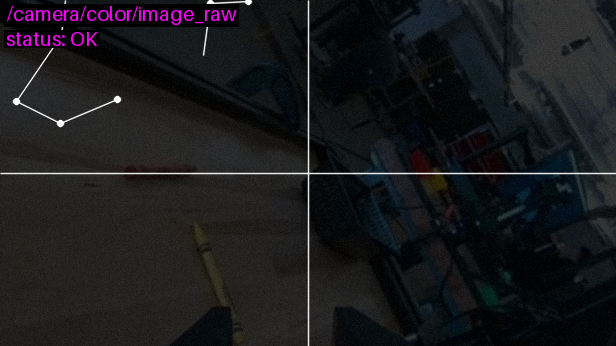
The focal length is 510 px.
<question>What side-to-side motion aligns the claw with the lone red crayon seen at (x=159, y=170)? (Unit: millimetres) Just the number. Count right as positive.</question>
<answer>-71</answer>
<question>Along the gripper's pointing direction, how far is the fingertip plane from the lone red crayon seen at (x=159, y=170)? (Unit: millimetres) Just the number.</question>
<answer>267</answer>
